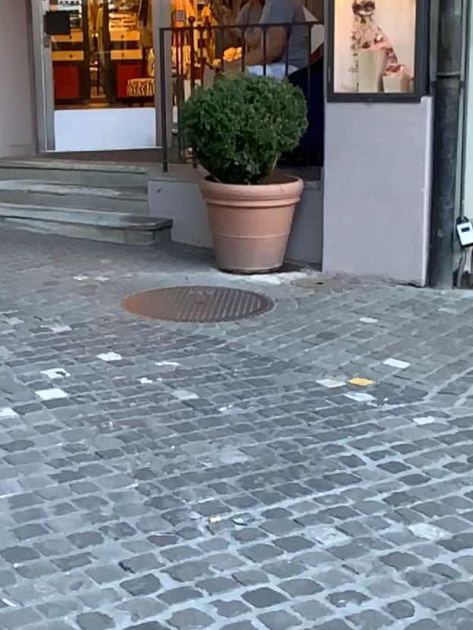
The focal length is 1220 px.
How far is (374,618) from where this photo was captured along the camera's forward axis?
279 centimetres

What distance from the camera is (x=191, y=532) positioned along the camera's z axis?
324 cm

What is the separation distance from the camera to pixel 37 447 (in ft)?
12.5

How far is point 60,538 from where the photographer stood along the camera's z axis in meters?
3.16

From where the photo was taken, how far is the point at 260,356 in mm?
4988

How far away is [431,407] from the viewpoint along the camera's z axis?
4404 millimetres
